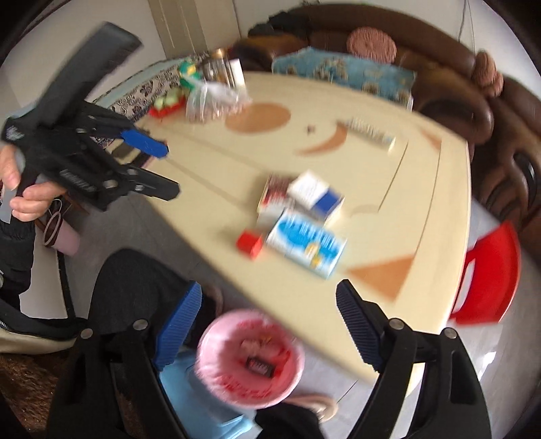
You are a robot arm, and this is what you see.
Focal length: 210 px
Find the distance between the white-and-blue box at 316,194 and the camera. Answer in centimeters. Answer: 34.3 centimeters
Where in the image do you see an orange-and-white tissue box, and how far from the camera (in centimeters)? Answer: I don't see an orange-and-white tissue box.
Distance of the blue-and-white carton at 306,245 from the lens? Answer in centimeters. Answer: 30.6 centimeters
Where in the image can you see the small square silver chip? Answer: There isn't a small square silver chip in this view.
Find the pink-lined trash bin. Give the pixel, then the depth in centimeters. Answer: 250,361, 59.0 centimeters
